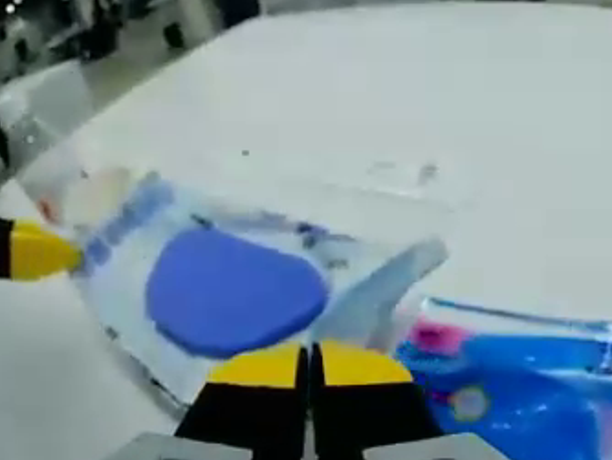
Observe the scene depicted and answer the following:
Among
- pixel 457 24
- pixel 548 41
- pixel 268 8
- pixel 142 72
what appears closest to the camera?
pixel 548 41

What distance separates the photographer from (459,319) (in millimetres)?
206

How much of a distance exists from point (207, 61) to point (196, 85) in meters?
0.140

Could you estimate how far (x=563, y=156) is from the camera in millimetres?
268

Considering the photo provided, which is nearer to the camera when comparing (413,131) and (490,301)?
(490,301)

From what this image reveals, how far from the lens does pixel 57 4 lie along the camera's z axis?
3595 millimetres

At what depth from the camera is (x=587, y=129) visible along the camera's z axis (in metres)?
0.282

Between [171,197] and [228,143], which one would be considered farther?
[228,143]

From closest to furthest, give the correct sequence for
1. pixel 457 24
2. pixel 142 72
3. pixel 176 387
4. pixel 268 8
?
pixel 176 387 < pixel 457 24 < pixel 268 8 < pixel 142 72

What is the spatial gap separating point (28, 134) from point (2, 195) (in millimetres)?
454

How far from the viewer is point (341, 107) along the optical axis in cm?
42.7

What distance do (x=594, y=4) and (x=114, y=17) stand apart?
202.50 inches

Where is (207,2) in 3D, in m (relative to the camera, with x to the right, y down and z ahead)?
(-1.048, -2.374, 3.509)

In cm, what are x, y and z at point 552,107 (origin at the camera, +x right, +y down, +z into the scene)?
(24.9, -11.3, 31.9)

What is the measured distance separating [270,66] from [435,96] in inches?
12.62

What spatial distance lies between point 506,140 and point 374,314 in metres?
0.242

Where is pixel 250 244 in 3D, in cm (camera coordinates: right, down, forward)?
(-3.0, 0.8, 21.2)

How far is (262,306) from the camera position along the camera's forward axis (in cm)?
17.9

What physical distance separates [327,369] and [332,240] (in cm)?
10.7

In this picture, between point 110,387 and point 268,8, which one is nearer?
point 110,387

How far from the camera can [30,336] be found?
27.8cm

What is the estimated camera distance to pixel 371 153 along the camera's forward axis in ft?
1.135

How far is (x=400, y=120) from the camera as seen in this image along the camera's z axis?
37.5 cm
